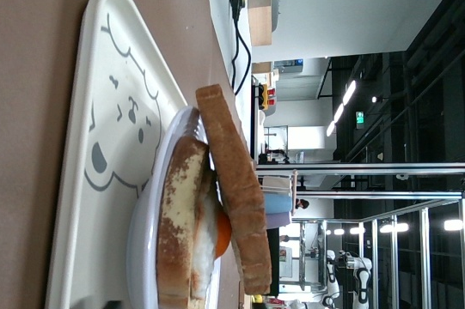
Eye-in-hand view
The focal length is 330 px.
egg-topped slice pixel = (182, 224)
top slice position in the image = (233, 207)
